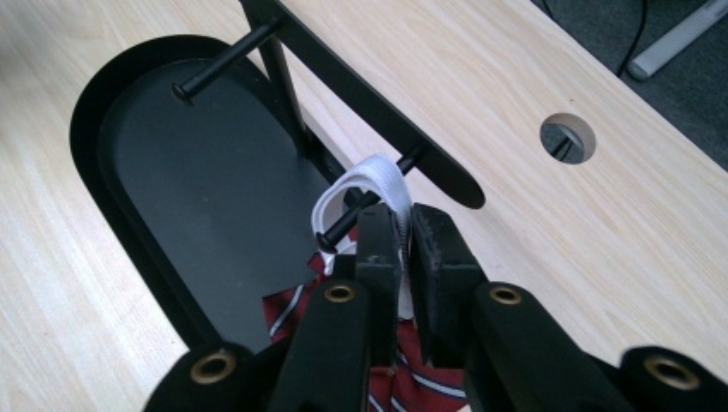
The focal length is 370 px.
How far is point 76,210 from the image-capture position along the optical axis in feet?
0.966

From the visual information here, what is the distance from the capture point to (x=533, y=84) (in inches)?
13.26

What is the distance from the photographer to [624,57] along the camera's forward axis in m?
1.229

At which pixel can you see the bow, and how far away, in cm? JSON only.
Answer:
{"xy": [421, 378], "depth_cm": 24.4}

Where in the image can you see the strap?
(370, 186)

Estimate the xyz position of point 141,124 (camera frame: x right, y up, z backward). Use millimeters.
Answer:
(-188, 69, -315)

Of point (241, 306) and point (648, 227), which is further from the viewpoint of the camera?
point (648, 227)

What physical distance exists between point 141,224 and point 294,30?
0.239m

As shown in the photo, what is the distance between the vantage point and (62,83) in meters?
0.328

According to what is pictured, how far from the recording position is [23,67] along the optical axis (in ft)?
1.090

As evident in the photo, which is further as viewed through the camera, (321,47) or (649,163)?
(649,163)

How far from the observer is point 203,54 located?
0.326 meters

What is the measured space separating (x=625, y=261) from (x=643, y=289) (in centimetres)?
2.3

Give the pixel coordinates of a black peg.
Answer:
(352, 212)

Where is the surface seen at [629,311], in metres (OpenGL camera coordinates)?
(0.201, -0.080, -0.280)

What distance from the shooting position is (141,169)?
30.4cm

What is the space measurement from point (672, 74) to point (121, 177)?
5.054 feet

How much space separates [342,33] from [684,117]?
1.295 m

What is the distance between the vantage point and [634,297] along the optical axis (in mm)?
283

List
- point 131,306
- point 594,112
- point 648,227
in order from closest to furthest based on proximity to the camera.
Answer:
point 131,306 → point 648,227 → point 594,112
